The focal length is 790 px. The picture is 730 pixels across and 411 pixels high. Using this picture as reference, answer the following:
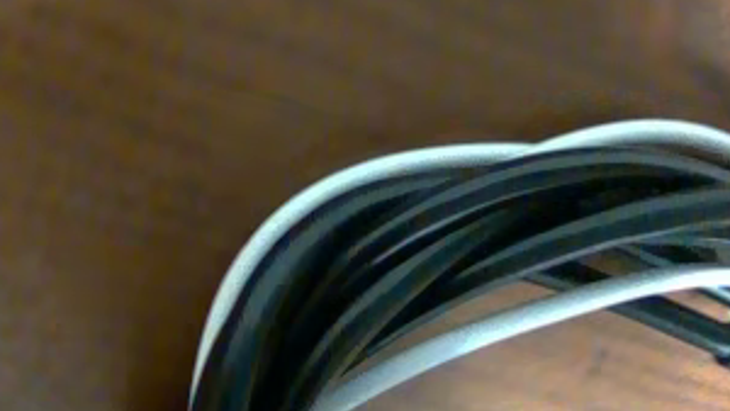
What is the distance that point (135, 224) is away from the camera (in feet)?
0.276

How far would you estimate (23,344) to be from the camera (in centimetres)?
8.3

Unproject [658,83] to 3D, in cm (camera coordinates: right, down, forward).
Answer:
(3.5, -1.5, 10.5)

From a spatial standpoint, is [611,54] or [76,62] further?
[611,54]

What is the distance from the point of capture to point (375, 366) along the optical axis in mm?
97

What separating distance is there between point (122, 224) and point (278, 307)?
20 mm

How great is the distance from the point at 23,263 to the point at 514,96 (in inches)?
2.35

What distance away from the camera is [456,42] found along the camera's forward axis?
0.093m

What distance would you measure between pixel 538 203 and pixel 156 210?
0.146 feet

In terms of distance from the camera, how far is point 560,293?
0.103 meters

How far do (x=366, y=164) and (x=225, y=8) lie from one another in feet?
0.078

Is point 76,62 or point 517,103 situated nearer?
point 76,62

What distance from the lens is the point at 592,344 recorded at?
11.3 cm

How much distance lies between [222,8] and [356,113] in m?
0.019

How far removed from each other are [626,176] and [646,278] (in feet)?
0.043

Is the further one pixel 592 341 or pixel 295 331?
pixel 592 341

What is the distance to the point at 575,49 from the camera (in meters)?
0.099

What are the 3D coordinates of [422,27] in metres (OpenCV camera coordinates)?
(0.006, -0.020, 0.091)

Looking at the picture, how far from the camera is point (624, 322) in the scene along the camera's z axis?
0.113 meters

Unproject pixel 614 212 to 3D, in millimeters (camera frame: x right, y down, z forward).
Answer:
(28, 1, 97)

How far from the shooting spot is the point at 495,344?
0.107 meters
